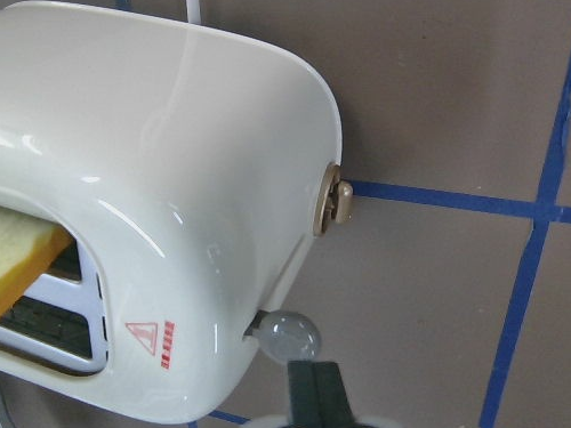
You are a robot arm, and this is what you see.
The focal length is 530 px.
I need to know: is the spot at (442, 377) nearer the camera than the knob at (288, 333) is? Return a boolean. False
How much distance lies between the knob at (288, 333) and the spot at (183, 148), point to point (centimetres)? 7.6
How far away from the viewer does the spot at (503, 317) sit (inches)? 13.3
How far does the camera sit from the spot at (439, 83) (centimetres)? 27.6
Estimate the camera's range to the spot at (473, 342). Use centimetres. 35.4
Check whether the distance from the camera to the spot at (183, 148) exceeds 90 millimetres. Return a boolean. True
